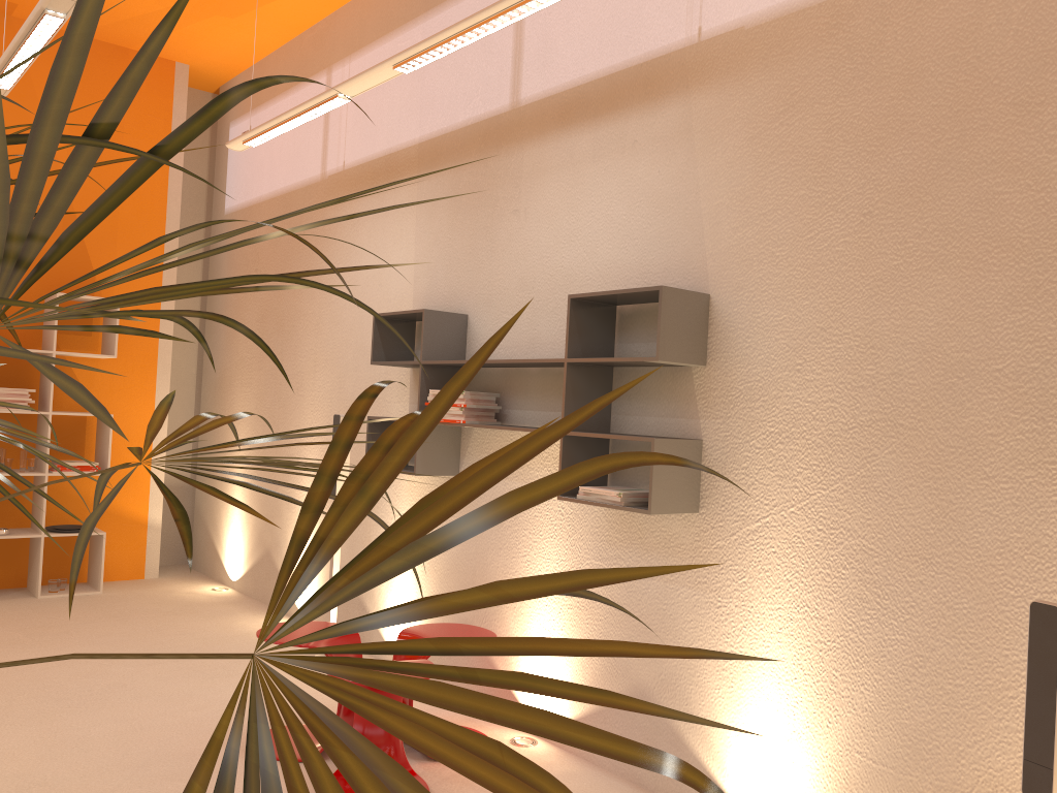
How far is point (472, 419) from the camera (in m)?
4.194
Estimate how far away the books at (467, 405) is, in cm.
419.7
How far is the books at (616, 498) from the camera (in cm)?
340.4
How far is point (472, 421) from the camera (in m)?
4.189
